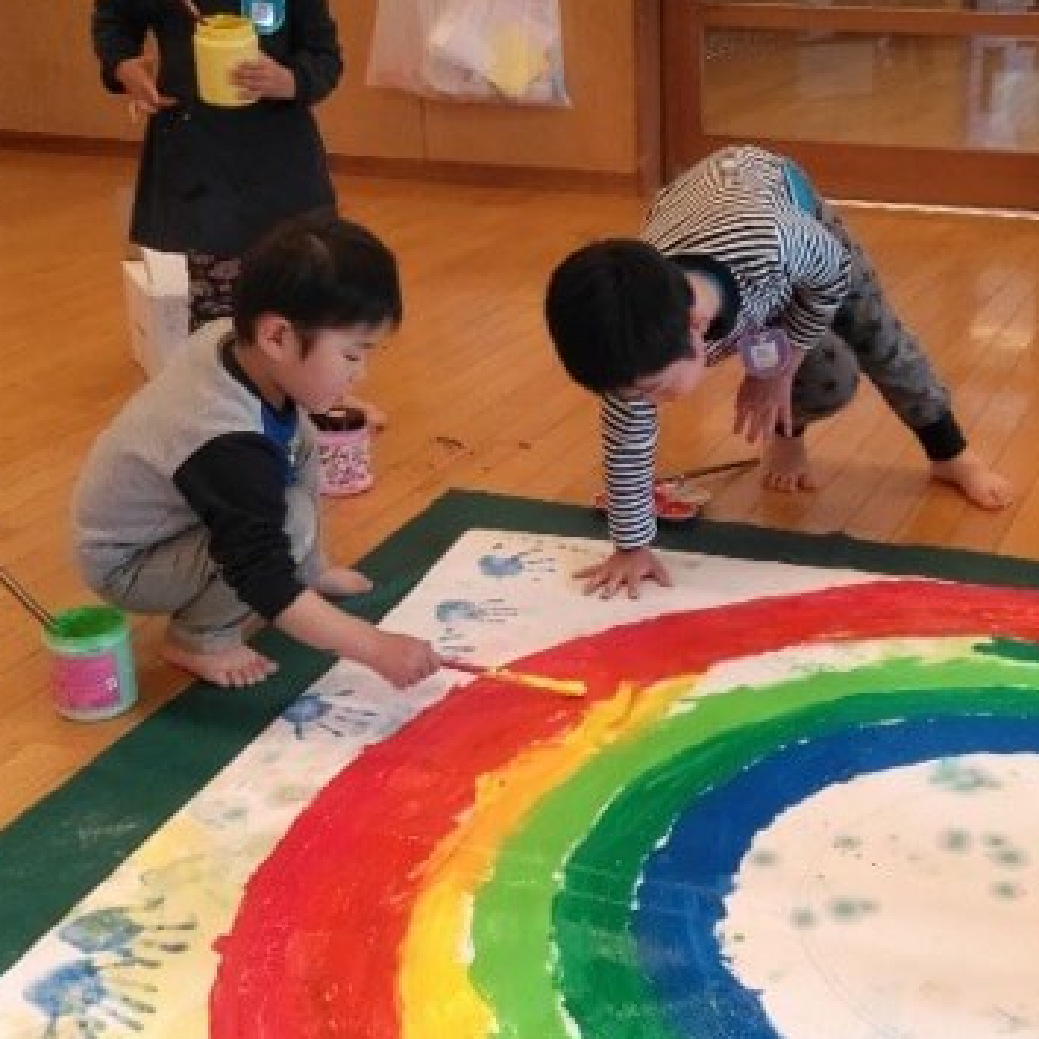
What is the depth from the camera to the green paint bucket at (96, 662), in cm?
209.0
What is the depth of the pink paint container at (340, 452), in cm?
278.9
